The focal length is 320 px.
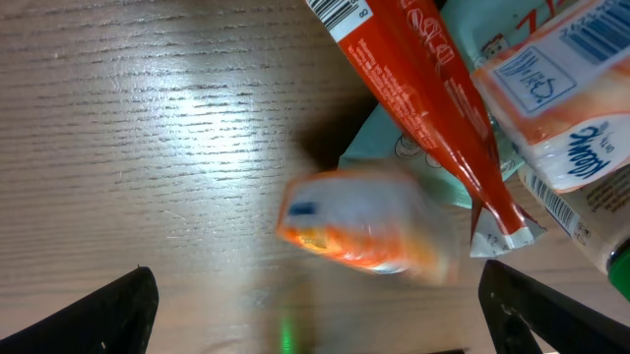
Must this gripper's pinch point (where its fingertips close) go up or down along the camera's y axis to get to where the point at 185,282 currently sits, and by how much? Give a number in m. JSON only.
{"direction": "down", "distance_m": 0.032}

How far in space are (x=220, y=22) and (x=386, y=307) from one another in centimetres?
24.0

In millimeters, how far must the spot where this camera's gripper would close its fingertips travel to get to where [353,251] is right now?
24

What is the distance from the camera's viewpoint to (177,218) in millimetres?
159

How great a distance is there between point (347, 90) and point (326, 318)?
0.20 metres

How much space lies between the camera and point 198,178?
14.4cm

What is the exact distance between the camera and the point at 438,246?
0.416ft

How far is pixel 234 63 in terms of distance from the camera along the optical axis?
0.11 meters

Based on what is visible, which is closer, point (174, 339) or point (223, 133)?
point (223, 133)

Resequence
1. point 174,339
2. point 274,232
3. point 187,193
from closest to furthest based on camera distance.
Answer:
point 187,193
point 274,232
point 174,339

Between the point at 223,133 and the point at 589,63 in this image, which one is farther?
the point at 223,133

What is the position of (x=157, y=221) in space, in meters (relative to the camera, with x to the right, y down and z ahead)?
(-0.077, 0.023, 0.159)

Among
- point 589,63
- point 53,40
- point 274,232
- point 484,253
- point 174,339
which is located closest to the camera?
point 589,63

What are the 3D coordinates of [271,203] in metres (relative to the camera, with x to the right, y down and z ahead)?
(-0.020, 0.014, 0.160)

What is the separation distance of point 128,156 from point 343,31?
0.10m

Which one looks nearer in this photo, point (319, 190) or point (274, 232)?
point (319, 190)

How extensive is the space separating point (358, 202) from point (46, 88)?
4.52 inches

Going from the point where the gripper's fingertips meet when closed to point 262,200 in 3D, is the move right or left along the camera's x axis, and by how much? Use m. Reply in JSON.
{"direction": "left", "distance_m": 0.024}

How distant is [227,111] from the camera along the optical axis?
0.406 feet

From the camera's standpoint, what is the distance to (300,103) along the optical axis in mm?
126

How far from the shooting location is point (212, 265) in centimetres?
18.9

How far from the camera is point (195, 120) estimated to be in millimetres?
124

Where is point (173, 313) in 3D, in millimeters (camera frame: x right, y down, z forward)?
(-96, 96, 221)

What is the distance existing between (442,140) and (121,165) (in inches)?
4.97

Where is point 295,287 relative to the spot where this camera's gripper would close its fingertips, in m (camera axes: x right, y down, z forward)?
(-0.011, 0.042, 0.125)

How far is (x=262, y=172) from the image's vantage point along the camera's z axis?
0.15 metres

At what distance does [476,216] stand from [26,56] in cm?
16.0
